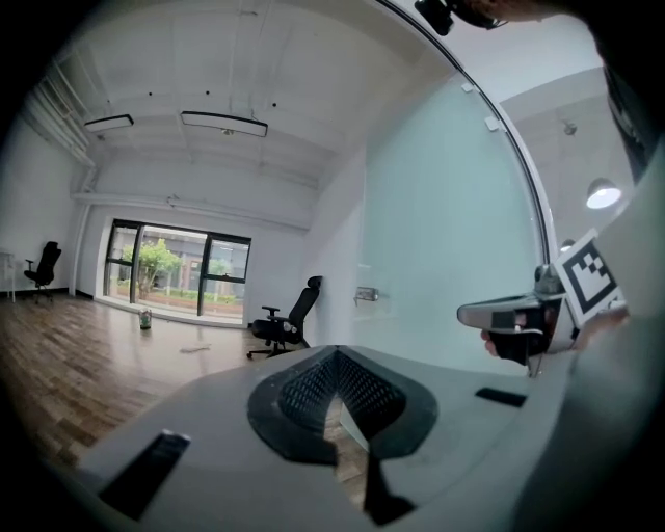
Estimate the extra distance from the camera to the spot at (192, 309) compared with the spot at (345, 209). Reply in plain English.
Close to 0.88 m.
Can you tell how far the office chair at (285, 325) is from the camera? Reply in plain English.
Its depth is about 1.81 m.
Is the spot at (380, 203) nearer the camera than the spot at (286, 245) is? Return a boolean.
True
